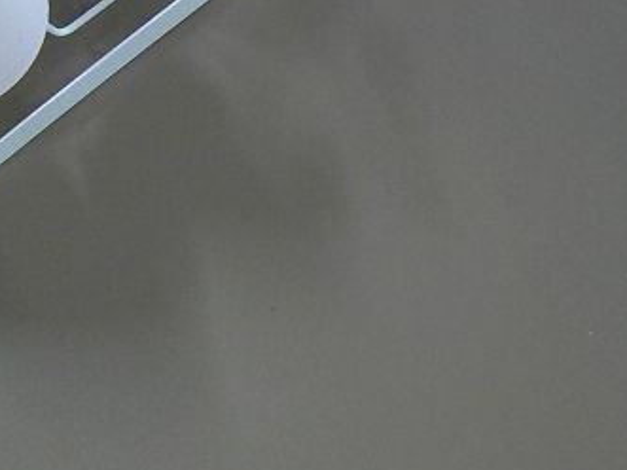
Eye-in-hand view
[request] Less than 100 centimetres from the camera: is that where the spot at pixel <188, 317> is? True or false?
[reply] True.
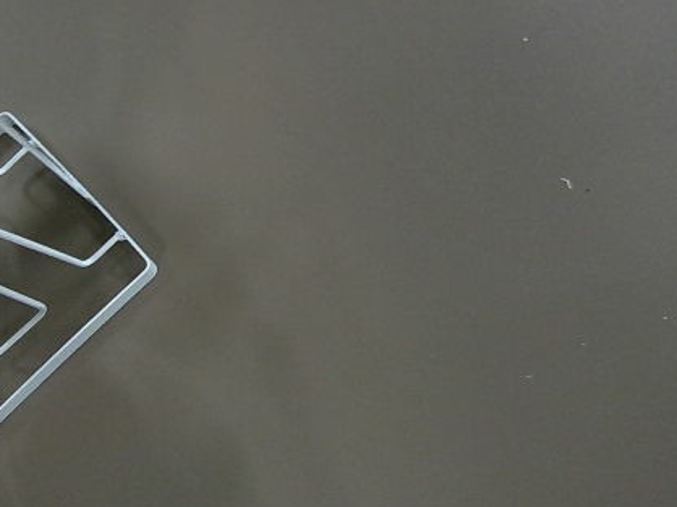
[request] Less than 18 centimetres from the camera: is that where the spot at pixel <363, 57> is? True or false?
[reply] False.
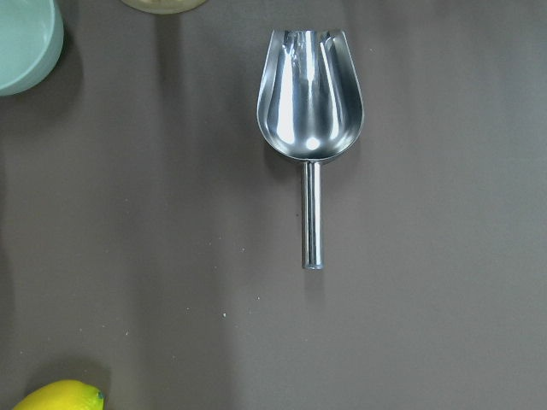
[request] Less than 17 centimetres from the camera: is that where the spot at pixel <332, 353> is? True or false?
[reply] False.
